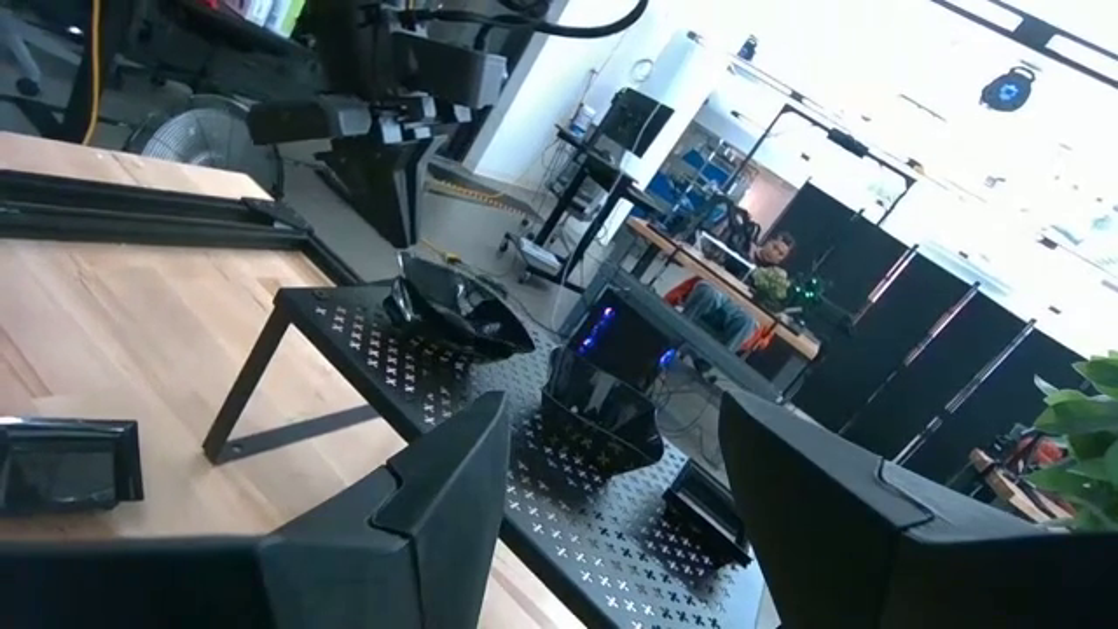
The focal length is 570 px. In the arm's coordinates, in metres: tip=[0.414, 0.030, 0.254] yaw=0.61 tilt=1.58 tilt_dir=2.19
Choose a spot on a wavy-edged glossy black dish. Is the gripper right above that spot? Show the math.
Wavy-edged glossy black dish: at (444, 308)
Spot straight below the gripper: below the image
Offset right in the image ≈ -0.050 m
Offset up in the image ≈ 0.250 m
Image right, in the arm's axes = (cos(yaw), sin(yaw)) = (cos(0.61), sin(0.61)) = (0.820, 0.573)
Image up, in the arm's axes = (-sin(yaw), cos(yaw)) = (-0.573, 0.820)
Move = offset right · image right + offset up · image up = -0.050 · (0.820, 0.573) + 0.250 · (-0.573, 0.820) = (-0.184, 0.176) m
Goal = tip + move = (0.414, 0.030) + (-0.184, 0.176) = (0.230, 0.206) m
Distance to move = √((-0.184)² + 0.176²) = 0.255 m
Lined up (within 0.02 m)? 0.255 ≥ 0.02, so no
